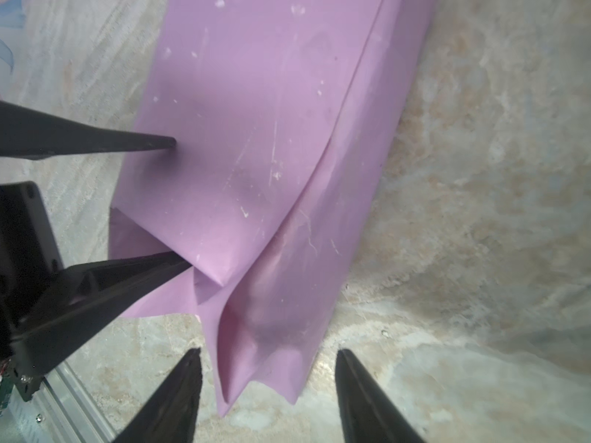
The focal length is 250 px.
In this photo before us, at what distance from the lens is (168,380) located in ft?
0.239

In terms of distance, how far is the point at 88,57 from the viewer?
0.301 metres

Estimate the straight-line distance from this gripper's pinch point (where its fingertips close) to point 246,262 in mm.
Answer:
39

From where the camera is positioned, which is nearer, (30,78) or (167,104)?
(167,104)

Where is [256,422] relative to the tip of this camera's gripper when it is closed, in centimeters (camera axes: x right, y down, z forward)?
(-2.0, 9.4, 9.4)

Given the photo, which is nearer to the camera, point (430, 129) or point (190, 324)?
point (430, 129)

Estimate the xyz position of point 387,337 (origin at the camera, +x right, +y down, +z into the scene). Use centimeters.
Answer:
(5.6, 6.8, 16.2)

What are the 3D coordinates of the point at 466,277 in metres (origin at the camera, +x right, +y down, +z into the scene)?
(0.095, 0.029, 0.151)

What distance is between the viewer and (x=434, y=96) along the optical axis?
162 mm

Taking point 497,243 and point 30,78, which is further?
point 30,78

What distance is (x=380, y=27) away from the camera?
0.318 feet

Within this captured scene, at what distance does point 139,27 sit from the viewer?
10.50 inches

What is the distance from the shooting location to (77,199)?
0.955ft

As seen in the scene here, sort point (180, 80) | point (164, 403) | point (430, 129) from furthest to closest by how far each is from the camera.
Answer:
point (430, 129)
point (180, 80)
point (164, 403)

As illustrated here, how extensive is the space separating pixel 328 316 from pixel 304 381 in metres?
0.050

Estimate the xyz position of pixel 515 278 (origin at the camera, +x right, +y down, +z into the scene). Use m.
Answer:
(0.114, 0.028, 0.144)

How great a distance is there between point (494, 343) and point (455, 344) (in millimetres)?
18

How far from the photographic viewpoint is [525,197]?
0.475 feet

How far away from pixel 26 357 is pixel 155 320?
0.155m

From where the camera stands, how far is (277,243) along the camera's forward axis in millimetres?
106

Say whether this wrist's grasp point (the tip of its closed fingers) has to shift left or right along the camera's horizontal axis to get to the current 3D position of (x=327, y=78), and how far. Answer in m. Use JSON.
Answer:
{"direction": "right", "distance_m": 0.024}

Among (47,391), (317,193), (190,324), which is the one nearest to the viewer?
(317,193)

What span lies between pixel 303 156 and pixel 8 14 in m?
0.695

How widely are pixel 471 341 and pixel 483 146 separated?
10.2 centimetres

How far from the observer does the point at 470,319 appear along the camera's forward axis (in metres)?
0.149

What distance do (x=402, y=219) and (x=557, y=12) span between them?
123mm

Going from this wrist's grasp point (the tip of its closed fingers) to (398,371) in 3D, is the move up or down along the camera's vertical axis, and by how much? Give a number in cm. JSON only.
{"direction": "down", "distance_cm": 3.5}
